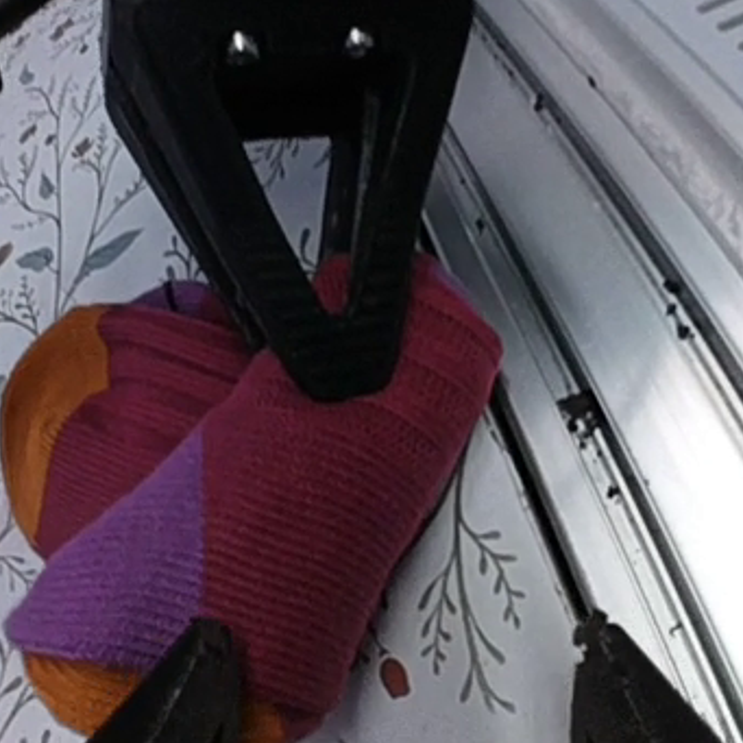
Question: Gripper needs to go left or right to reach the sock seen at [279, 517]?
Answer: left

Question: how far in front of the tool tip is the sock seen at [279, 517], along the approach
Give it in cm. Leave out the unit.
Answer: 2.3

